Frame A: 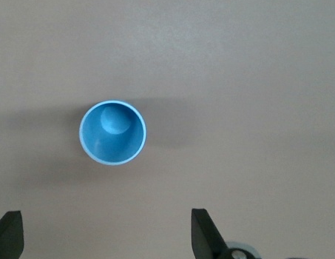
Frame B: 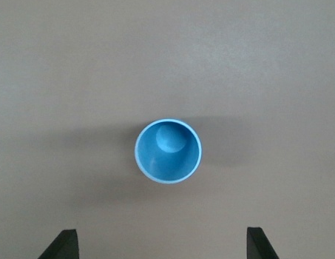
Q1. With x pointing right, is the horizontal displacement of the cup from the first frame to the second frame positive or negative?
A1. positive

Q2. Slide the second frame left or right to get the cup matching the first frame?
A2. left

